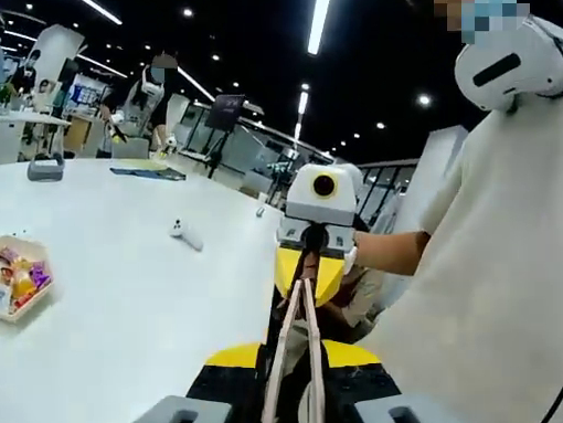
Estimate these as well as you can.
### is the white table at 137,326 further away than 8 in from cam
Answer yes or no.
yes

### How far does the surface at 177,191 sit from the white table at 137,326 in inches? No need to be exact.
roughly 37 in

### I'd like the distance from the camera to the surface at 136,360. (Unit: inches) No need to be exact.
roughly 9 in

